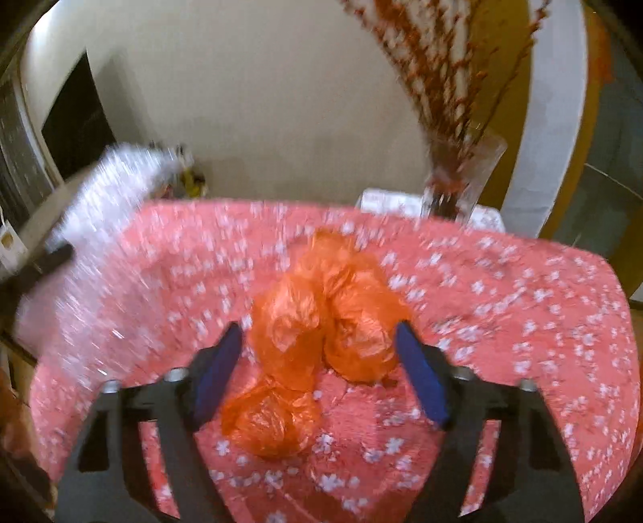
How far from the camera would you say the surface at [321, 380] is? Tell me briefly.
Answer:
Seen from the camera, the surface at [321, 380] lies at a depth of 13.5 cm.
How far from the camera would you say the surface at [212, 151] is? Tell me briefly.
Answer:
Seen from the camera, the surface at [212, 151] lies at a depth of 80.3 cm.
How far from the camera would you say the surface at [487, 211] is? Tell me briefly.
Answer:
Seen from the camera, the surface at [487, 211] lies at a depth of 51.7 cm.
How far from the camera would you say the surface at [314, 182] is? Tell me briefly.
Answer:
Seen from the camera, the surface at [314, 182] lies at a depth of 80.9 cm.
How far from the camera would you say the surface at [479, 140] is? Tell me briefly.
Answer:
Seen from the camera, the surface at [479, 140] lies at a depth of 27.7 cm.
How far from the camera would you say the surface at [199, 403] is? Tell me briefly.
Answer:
Seen from the camera, the surface at [199, 403] lies at a depth of 6.3 cm.
